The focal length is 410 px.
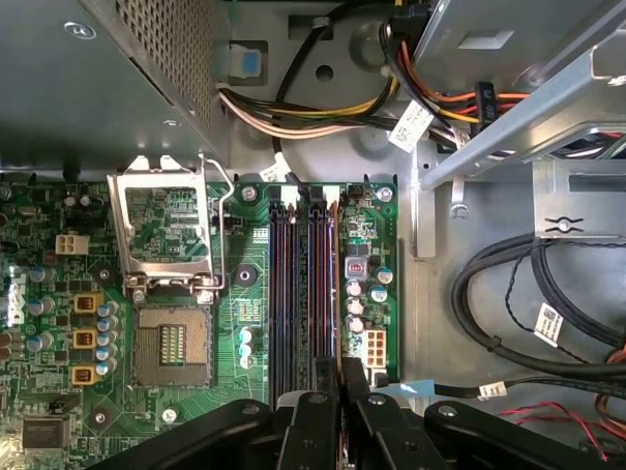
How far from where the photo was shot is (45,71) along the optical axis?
0.112 meters

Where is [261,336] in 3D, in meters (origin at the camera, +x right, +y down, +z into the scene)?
(-0.027, 0.054, 0.214)

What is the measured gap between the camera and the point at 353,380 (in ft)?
0.447

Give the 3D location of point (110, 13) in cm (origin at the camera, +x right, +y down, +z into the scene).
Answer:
(-4.7, -5.1, 9.4)

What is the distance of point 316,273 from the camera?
0.210m

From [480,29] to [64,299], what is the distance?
0.768ft

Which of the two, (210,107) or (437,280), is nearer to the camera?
(210,107)

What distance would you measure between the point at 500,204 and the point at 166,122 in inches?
7.14

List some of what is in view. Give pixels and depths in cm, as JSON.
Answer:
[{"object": "open silver processor socket", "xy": [170, 342], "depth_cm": 21.2}, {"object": "large green motherboard", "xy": [237, 331], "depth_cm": 21.4}]

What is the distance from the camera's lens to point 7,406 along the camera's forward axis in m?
0.211

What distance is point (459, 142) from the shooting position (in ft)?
0.610

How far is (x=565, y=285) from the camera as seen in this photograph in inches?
8.97

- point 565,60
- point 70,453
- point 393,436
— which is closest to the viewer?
point 393,436

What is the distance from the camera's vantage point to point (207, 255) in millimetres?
206

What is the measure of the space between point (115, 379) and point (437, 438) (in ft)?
0.582

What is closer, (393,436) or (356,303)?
(393,436)

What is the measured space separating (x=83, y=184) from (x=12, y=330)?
0.086 meters

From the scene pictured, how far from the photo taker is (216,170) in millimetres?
215
